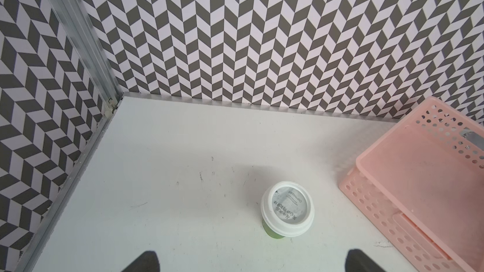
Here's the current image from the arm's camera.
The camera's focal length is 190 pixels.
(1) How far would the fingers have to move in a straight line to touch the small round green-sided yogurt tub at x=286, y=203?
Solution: About 19.3 cm.
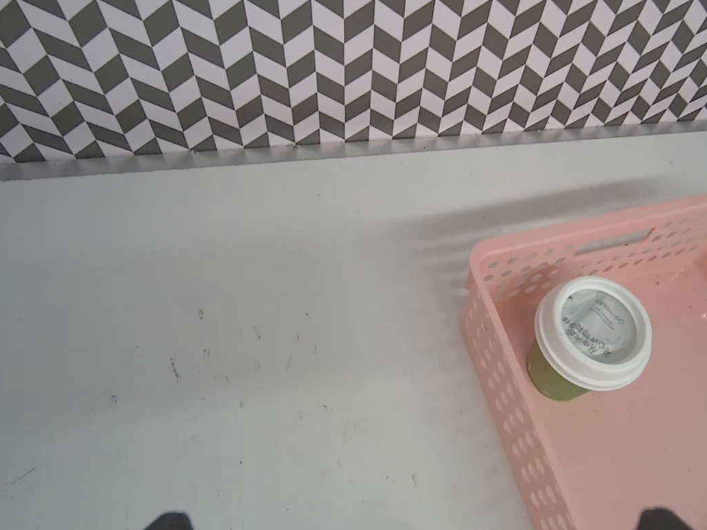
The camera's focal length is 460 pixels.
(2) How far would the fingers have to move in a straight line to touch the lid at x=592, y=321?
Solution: About 24.8 cm.
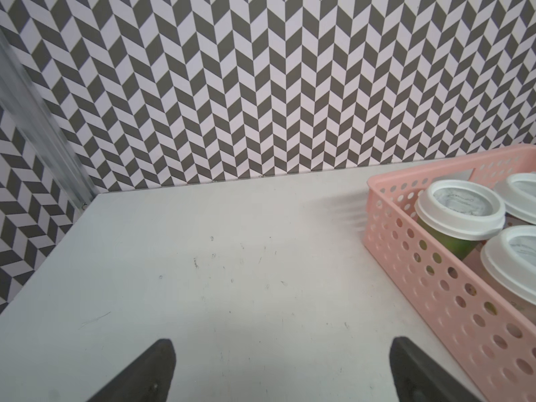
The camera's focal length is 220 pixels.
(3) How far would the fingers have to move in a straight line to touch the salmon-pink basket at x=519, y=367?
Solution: About 15.5 cm.
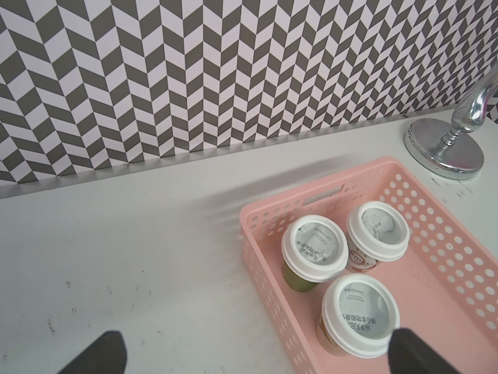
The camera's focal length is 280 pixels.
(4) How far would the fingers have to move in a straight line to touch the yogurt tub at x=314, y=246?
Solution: About 23.2 cm.
